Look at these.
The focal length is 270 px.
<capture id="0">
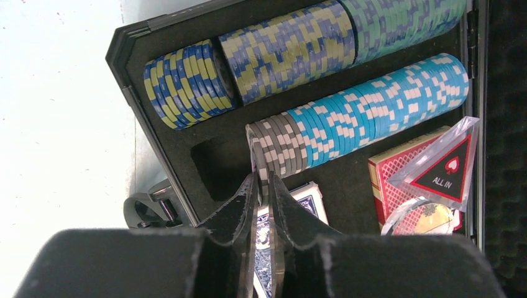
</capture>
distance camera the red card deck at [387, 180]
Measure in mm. 183 mm
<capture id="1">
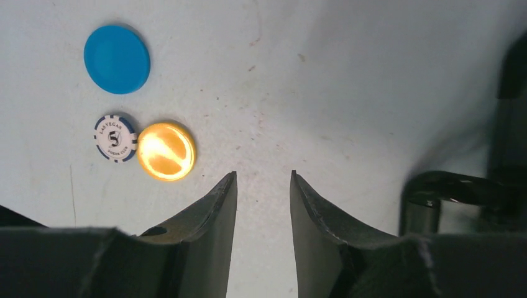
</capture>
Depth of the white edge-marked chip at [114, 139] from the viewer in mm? 223 mm
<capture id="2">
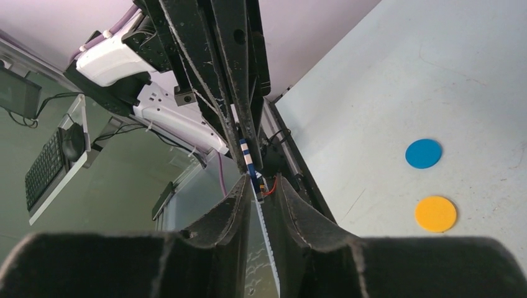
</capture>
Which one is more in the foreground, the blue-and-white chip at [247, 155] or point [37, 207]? the blue-and-white chip at [247, 155]
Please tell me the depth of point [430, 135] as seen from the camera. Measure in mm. 421 mm
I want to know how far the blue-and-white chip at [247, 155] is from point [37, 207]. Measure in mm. 890 mm
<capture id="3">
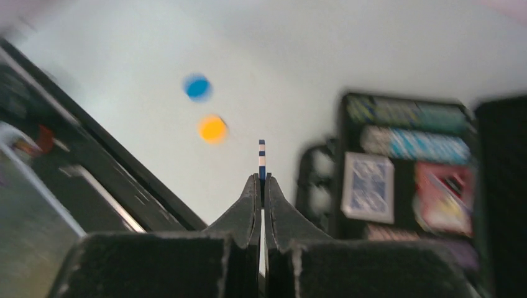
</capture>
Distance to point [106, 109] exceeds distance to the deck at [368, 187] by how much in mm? 136 mm
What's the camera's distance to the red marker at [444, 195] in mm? 376 mm
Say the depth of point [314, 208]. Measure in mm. 430 mm
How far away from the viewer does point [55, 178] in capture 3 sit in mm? 490 mm
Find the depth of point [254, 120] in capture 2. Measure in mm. 200 mm
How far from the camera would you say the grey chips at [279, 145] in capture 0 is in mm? 152 mm
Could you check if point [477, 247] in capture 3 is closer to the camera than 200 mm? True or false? false
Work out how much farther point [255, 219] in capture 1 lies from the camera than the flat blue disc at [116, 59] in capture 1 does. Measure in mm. 33 mm
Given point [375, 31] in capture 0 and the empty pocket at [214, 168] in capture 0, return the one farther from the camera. the empty pocket at [214, 168] in capture 0
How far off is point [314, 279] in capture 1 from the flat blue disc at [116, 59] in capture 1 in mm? 206 mm
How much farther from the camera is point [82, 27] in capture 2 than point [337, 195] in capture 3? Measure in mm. 221 mm
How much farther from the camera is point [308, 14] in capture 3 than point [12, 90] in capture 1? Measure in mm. 344 mm
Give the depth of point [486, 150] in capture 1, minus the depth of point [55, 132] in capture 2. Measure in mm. -513 mm
